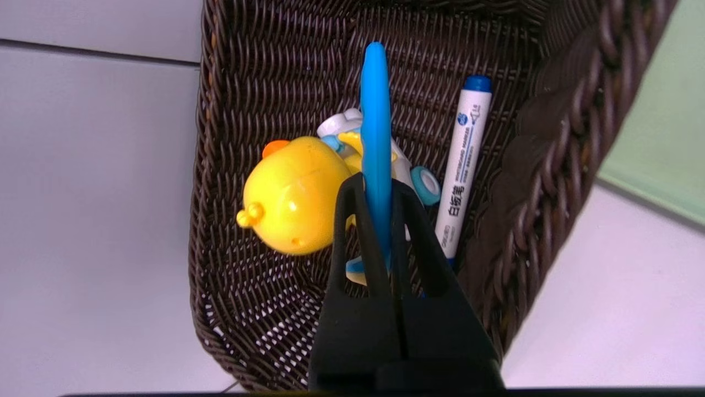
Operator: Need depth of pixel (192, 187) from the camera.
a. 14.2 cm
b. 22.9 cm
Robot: b. 22.9 cm
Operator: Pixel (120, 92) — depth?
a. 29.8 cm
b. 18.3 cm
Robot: b. 18.3 cm
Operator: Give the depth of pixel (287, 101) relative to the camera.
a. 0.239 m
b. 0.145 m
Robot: a. 0.239 m
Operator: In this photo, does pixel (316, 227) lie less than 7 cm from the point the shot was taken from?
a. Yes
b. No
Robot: b. No
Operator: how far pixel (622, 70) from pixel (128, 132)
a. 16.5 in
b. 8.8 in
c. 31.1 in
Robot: b. 8.8 in
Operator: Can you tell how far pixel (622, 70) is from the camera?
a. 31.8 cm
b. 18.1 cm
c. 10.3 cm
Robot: c. 10.3 cm
